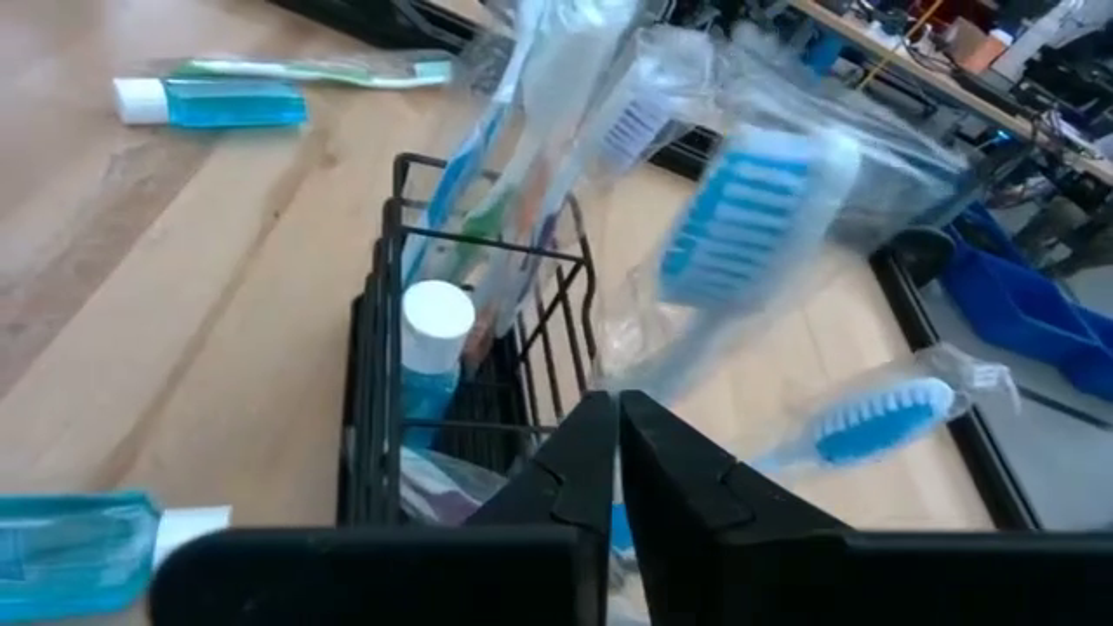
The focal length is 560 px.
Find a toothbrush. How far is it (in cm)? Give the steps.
Location: (872, 423)
Edges: (843, 400), (862, 461)
Size in the image = sqrt((862 - 843)^2 + (461 - 400)^2) = 64 px
Real size ≈ 1.4 cm
Distance from the camera = focal length * real size / size in the image = 560 * 1.4 / 64 = 12.2 cm
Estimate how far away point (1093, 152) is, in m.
2.067
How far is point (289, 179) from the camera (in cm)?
31.6
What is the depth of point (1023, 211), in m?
2.698
